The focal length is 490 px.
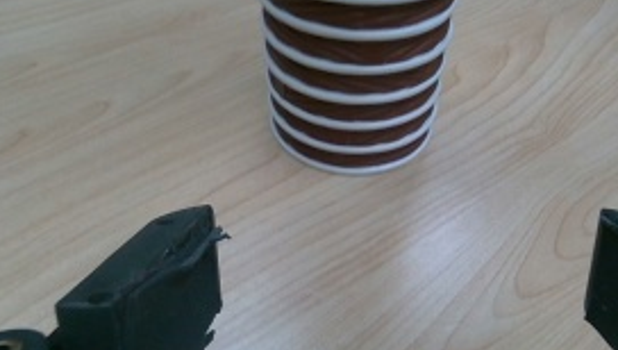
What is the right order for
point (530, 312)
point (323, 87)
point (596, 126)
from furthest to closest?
1. point (596, 126)
2. point (323, 87)
3. point (530, 312)

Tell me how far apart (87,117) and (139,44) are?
0.075 metres

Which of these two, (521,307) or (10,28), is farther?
(10,28)

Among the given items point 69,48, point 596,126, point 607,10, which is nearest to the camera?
point 596,126

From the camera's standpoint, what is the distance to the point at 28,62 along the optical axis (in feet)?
1.033

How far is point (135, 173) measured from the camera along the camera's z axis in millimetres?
245

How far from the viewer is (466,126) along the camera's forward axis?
10.51 inches

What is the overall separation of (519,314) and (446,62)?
18.1cm

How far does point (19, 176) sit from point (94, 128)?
0.043m

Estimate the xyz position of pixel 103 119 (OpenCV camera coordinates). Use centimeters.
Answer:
(-10.8, -2.9, 27.5)

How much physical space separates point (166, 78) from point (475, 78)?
18.6 cm

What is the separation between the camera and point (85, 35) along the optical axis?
33.8 cm

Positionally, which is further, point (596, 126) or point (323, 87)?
point (596, 126)

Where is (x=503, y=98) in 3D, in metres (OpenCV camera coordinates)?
(0.115, -0.045, 0.285)

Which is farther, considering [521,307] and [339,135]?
[339,135]

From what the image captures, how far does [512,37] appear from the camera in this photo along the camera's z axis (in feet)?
1.102

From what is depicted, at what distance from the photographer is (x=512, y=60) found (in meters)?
0.316

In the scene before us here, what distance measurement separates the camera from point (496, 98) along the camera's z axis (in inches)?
11.22

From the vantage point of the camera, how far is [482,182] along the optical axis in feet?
0.775

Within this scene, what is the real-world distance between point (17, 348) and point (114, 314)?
0.039 feet

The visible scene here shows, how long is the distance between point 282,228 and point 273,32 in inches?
3.26

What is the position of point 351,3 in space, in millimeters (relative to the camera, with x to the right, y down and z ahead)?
(16, -62, 181)

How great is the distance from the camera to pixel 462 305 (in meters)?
0.188
